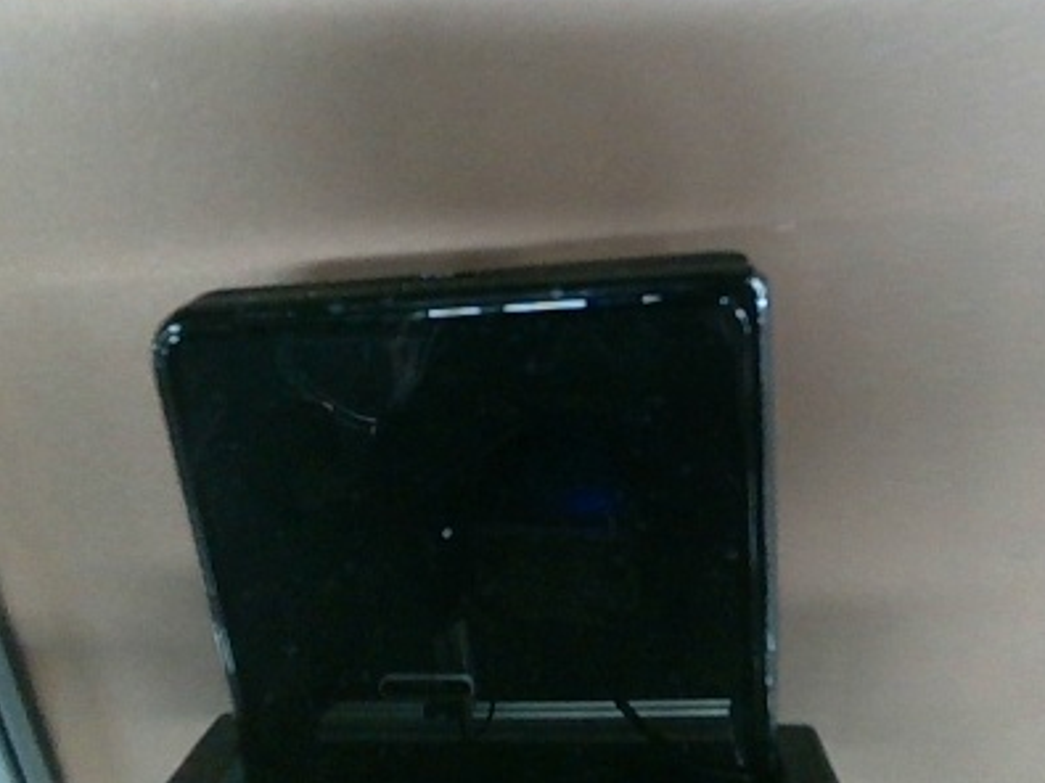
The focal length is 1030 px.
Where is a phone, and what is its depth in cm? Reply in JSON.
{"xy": [477, 503], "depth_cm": 12.4}
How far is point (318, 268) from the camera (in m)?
0.153
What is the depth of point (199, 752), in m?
0.139
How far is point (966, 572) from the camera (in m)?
0.166
